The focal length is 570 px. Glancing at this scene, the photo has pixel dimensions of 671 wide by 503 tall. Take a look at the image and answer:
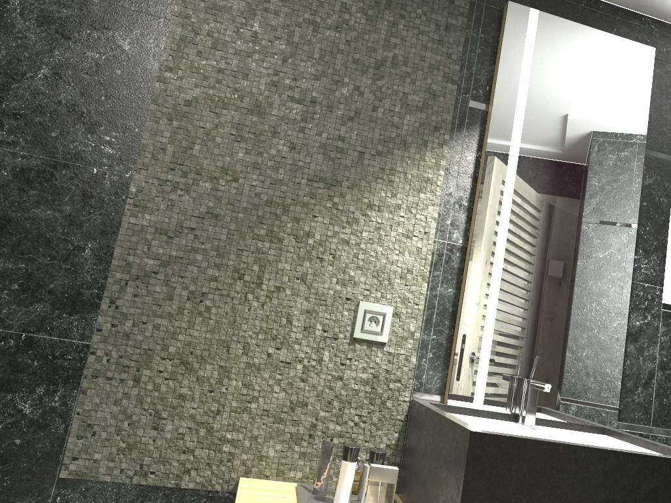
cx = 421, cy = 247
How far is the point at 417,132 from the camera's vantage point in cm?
215

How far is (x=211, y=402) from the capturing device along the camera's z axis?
1.85m

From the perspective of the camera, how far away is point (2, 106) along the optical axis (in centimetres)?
181

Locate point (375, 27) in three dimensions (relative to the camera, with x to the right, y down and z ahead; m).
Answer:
(-0.17, -0.83, 2.16)

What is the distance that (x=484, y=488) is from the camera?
1.42m

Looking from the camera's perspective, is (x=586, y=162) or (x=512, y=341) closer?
(x=512, y=341)

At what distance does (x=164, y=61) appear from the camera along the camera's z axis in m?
1.95

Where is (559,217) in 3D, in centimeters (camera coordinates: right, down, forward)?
(53, -12, 221)

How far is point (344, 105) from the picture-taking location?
209 centimetres

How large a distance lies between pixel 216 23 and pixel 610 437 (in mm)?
2045

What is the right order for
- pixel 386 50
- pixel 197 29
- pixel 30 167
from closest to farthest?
pixel 30 167 < pixel 197 29 < pixel 386 50

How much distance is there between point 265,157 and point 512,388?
120cm

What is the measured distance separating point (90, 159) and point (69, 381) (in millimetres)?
705

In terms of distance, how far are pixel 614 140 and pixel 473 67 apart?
0.64m

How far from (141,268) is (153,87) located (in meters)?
0.61

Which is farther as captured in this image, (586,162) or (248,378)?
(586,162)

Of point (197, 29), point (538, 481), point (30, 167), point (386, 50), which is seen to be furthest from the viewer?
point (386, 50)

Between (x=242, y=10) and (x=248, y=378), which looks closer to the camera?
(x=248, y=378)

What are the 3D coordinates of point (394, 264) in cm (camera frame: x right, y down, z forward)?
(-10, 6, 207)

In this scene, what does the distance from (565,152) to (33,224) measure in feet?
6.12

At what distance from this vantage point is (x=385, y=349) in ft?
6.62

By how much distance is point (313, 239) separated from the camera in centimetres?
200

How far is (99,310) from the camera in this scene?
5.94 ft
